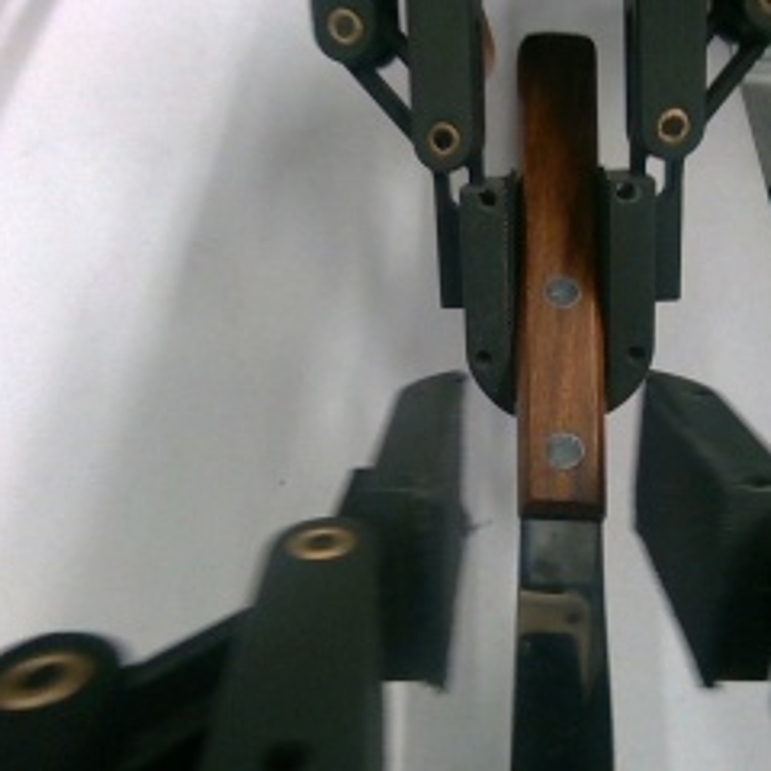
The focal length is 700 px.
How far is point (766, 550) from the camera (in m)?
0.070
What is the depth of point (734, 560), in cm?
7.0
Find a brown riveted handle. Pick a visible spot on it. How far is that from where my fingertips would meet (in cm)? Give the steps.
Where the fingertips would meet: pixel (547, 431), depth ≈ 11.4 cm
Brown riveted handle: pixel (560, 374), depth ≈ 9.6 cm
Forward = object depth - fingertip depth = 9.6 - 11.4 = -1.8 cm
Right of the fingertips ≈ 0.0 cm
Down from the fingertips ≈ -0.9 cm
Total distance = √(forward² + right² + down²) = √((-1.8)² + 0.0² + (-0.9)²) = 2.0 cm
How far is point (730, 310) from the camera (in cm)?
18.7
